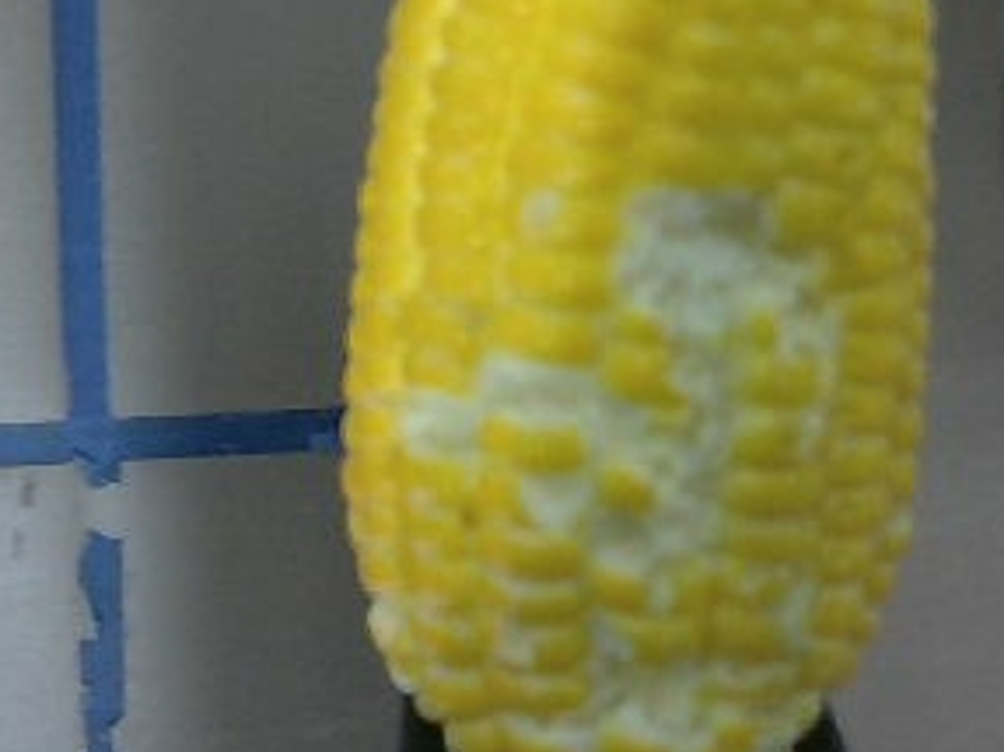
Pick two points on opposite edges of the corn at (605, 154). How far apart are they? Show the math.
True span ~ 4.3 cm
Edge pixels: (372, 143), (924, 170)
Apparent span = sqrt((924 - 372)**2 + (170 - 143)**2) = 553 px
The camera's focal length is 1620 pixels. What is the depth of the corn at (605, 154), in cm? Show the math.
Depth = focal length * true span / apparent span = 1620 * 4.3 / 553 = 12.6 cm
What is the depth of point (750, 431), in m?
0.120
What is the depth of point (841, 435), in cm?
12.5
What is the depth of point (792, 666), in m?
0.128
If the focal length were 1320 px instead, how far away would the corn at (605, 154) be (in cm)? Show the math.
Depth = focal length * true span / apparent span = 1320 * 4.3 / 553 = 10.3 cm
